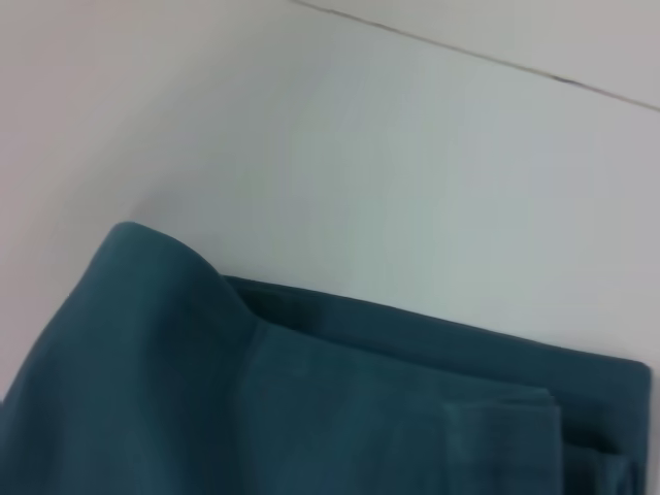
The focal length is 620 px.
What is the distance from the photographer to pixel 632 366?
263mm

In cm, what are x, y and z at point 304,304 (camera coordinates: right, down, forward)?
(-1.5, 2.6, 29.4)

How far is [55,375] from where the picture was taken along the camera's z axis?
0.799 ft

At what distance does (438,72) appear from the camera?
1.190ft

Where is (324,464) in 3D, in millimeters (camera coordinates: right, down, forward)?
(-5, 86, 251)

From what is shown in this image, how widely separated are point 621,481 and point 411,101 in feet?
0.71

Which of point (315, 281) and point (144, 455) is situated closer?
point (144, 455)

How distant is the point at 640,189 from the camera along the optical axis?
1.012ft

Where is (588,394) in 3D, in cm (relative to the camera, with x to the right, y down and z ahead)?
(10.4, 6.0, 25.9)

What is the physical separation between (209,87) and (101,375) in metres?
0.20

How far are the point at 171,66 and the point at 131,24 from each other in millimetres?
53

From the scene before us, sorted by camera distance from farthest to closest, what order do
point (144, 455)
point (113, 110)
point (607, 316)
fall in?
point (113, 110) > point (607, 316) > point (144, 455)

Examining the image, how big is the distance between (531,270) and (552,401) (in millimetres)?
63

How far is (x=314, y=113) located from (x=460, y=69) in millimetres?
88

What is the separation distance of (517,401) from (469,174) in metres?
0.12

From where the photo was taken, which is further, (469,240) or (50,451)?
(469,240)

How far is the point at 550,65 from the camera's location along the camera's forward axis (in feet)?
1.17

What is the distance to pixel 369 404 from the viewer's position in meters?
0.26

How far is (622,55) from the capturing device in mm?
353

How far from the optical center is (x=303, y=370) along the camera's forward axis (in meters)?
0.27

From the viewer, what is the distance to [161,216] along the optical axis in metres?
0.33

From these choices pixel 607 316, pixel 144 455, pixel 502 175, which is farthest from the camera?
pixel 502 175

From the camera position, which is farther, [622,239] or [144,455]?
[622,239]
